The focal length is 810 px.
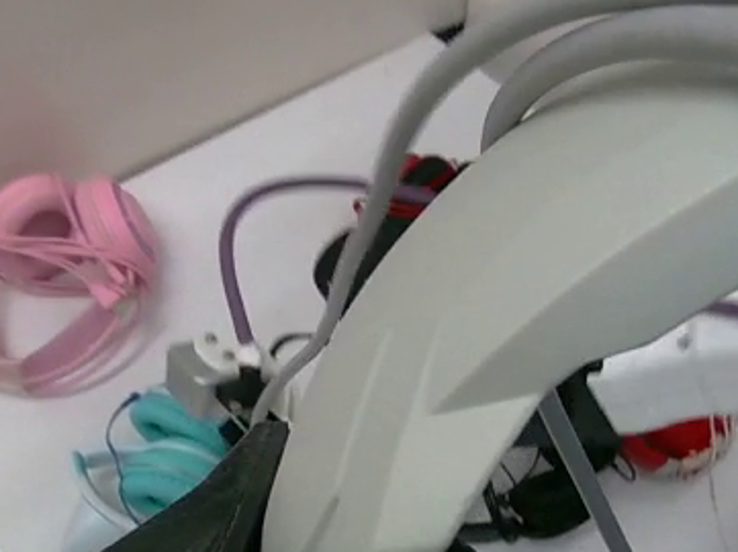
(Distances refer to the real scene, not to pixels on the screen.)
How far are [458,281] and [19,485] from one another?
681mm

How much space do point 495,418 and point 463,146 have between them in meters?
0.892

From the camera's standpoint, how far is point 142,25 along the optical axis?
2.525 ft

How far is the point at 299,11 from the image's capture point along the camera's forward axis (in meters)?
0.892

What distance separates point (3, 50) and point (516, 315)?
728 mm

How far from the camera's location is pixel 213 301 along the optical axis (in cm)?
78.7

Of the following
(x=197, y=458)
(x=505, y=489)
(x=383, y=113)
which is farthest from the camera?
(x=383, y=113)

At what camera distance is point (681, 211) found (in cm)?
6.3

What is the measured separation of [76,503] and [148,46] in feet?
1.426

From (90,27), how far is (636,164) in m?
0.750

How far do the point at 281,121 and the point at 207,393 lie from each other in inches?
24.34

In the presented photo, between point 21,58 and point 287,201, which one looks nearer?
point 21,58

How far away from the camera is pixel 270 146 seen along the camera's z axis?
3.043 ft

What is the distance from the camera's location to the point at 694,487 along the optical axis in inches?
26.90

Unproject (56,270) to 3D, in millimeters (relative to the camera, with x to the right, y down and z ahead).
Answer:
(-292, -4, 746)

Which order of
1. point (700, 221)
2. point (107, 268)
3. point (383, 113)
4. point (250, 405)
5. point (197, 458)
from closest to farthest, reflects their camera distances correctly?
1. point (700, 221)
2. point (250, 405)
3. point (197, 458)
4. point (107, 268)
5. point (383, 113)

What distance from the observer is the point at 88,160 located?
2.730ft

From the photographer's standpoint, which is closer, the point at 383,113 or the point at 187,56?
the point at 187,56

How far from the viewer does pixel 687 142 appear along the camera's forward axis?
0.220 feet

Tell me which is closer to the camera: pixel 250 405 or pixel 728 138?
pixel 728 138

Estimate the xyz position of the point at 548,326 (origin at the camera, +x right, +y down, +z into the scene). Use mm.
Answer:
(15, 4, 66)

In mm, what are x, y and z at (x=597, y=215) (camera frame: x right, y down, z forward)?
(19, -5, 67)

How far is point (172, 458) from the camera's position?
59.8 centimetres
